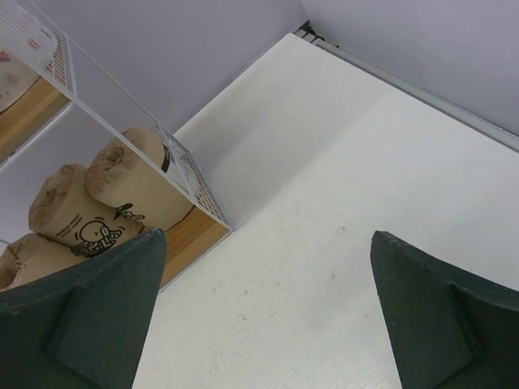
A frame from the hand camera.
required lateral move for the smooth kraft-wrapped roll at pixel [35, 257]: left
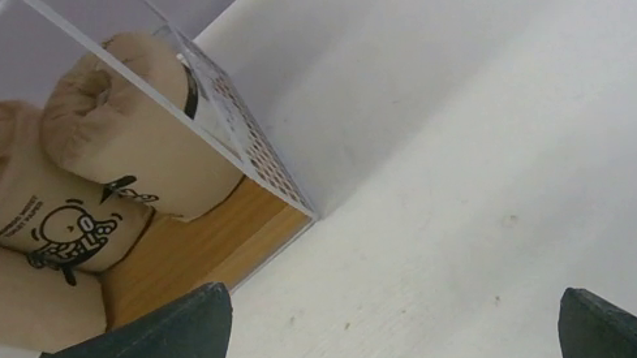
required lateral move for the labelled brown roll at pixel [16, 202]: left
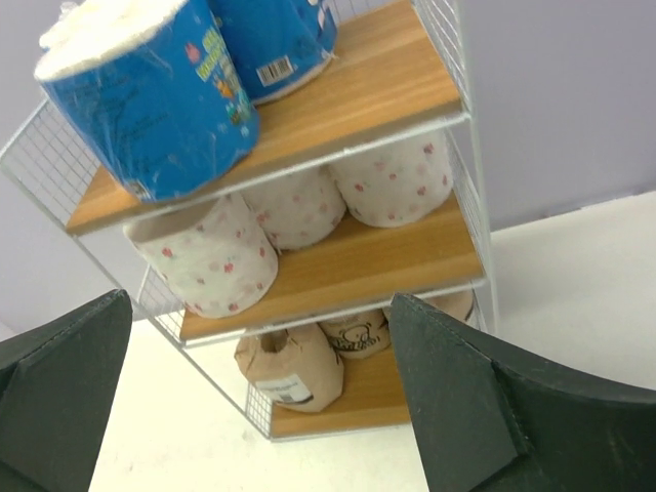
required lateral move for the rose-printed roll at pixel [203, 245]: left
